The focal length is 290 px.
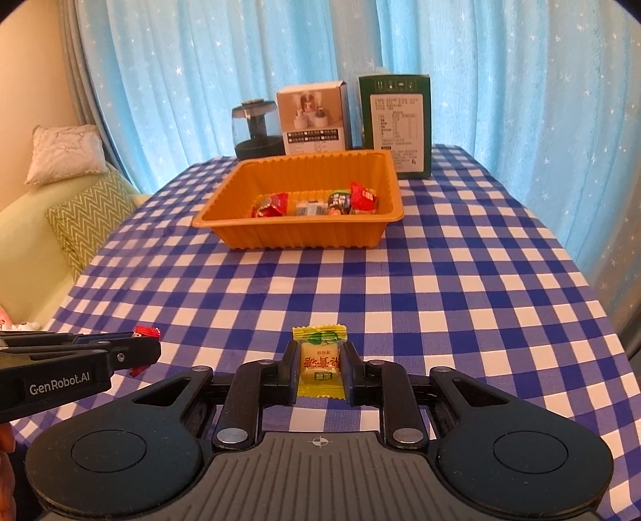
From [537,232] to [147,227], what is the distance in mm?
702

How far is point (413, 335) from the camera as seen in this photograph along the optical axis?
27.8 centimetres

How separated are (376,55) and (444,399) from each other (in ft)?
2.67

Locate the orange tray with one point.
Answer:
[305, 237]

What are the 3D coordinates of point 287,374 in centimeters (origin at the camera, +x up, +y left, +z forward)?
(-3.1, 1.1, 9.4)

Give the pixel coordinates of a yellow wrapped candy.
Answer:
(319, 365)

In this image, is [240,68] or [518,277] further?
[240,68]

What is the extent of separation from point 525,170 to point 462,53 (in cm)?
38.7

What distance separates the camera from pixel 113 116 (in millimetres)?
1052

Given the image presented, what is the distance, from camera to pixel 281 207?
0.44 m

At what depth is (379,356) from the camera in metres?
0.27

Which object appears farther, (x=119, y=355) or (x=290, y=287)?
(x=290, y=287)

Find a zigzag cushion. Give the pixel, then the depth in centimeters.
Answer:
(86,217), 97.6 centimeters

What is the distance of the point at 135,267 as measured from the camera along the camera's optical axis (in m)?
0.43

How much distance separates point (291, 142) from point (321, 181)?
165mm

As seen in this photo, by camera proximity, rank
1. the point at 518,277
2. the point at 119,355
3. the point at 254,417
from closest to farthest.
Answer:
the point at 254,417 < the point at 119,355 < the point at 518,277

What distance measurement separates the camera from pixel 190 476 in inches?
1.67

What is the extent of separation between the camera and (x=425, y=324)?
11.27 inches

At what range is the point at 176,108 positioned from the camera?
0.94 meters

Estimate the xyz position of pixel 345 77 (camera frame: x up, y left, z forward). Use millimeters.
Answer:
(520, -67, 652)
